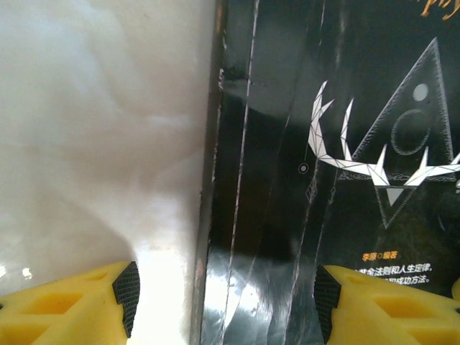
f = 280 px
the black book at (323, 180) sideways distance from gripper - right: 33 mm
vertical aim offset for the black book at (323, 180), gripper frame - up: 27 mm
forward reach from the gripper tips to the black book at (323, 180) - 19 mm
